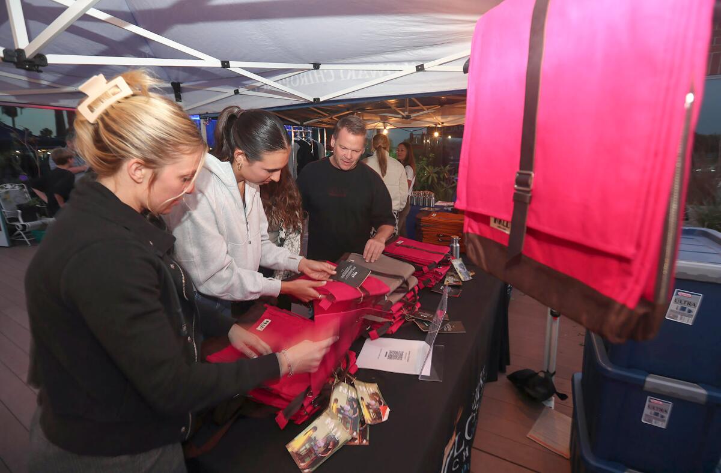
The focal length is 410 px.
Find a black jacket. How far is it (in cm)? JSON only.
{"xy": [120, 333], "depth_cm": 62.5}
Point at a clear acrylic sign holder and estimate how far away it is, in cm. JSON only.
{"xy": [430, 342], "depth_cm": 110.6}
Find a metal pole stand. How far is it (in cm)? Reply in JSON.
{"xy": [551, 349], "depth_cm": 185.5}
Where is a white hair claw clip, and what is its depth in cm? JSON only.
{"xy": [98, 91], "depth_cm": 69.8}
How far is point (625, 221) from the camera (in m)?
0.540
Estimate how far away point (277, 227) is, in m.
1.721
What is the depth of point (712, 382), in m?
0.961
